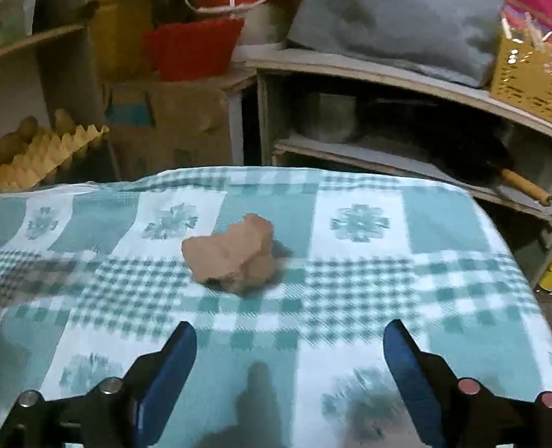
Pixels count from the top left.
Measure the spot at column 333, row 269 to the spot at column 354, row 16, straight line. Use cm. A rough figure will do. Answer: Close to 62 cm.
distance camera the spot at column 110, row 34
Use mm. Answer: It's 578 mm away.
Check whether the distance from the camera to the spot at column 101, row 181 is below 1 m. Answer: Yes.
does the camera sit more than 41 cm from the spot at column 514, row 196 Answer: Yes.
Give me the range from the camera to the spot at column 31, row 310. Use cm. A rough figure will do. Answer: 18 cm or so.
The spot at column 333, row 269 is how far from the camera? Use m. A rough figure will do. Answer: It's 0.22 m away.
